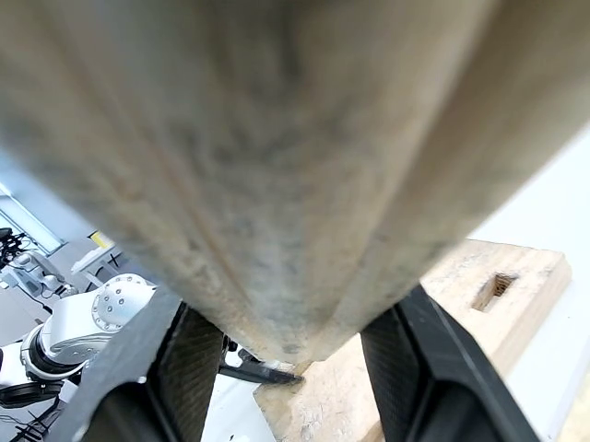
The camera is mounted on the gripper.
measured depth of the spot at x=339, y=205 (centimeters):
4.6
farther of the spot at x=37, y=380 and the spot at x=283, y=114:
spot at x=37, y=380
the spot at x=108, y=290/the spot at x=470, y=289 farther from lens:
spot at x=108, y=290
camera-to-spot at x=232, y=363 distance (centimeters):
24.2
estimated depth of the spot at x=73, y=208 (centimeters):
4.4
real distance the spot at x=108, y=290 to the spot at x=232, y=363 (centimeters):
15.5
